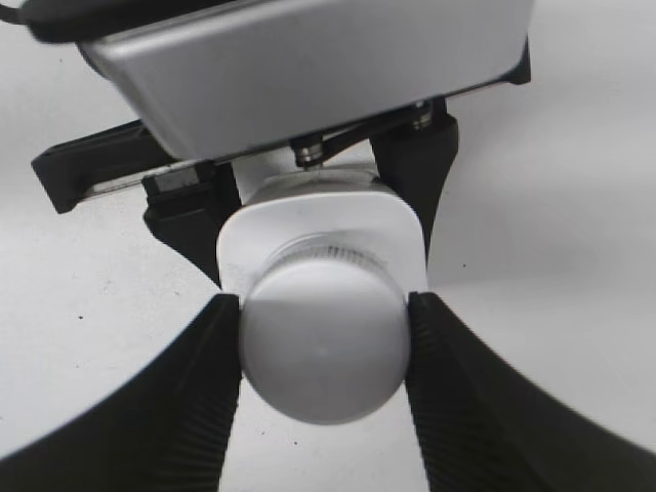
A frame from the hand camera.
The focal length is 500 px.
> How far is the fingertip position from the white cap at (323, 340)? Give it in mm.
Approx. 10mm
